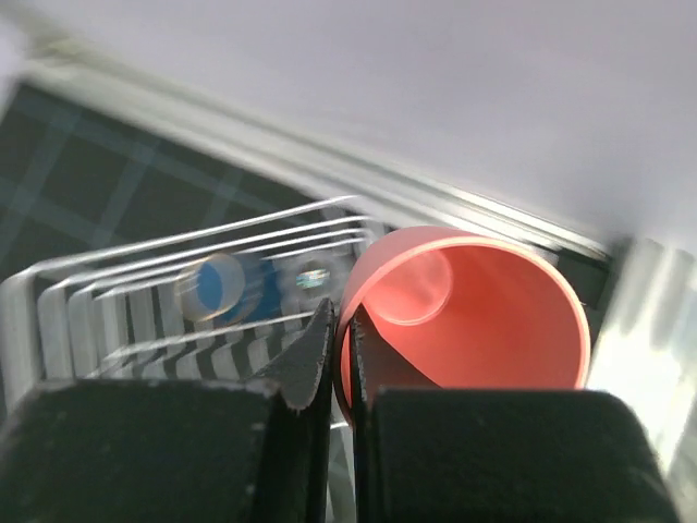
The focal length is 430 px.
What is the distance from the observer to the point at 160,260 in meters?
0.469

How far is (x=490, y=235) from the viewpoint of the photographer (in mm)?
449

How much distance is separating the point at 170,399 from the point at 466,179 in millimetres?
421

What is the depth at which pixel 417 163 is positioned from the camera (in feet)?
1.412

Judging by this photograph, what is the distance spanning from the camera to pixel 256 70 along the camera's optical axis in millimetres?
386

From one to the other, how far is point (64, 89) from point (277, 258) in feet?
1.148

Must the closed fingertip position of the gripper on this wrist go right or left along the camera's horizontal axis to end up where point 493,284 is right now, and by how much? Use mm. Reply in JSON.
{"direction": "right", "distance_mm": 57}

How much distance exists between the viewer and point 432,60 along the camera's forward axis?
263 mm

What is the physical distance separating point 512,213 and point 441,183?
0.081 meters

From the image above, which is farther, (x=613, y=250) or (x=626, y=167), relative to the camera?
(x=613, y=250)

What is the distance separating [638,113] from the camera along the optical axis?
23.7 centimetres

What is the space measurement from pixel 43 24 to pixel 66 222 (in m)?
0.243

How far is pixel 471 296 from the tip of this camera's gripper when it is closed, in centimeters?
6.0

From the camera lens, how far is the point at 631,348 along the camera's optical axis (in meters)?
0.406

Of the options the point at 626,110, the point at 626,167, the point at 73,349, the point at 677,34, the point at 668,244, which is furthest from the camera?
the point at 73,349

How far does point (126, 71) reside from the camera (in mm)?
511

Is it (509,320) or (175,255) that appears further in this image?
(175,255)

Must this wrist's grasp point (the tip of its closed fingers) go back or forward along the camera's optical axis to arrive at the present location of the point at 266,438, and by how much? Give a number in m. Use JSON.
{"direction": "back", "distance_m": 0.106}

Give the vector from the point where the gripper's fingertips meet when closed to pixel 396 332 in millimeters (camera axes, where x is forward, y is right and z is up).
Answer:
(41, 24, -14)

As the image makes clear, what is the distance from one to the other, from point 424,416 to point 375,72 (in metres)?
0.307

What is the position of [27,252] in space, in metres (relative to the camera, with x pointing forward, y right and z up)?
(0.494, -0.377, 0.010)

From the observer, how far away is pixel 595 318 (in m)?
0.415

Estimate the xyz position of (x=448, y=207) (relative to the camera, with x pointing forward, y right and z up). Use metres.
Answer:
(0.461, 0.106, 0.058)

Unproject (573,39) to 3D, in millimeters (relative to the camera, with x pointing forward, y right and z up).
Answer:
(205, 109, 108)

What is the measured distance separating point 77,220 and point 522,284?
514mm

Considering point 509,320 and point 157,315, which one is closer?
point 509,320

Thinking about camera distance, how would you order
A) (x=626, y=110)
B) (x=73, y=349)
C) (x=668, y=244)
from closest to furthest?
(x=626, y=110)
(x=668, y=244)
(x=73, y=349)
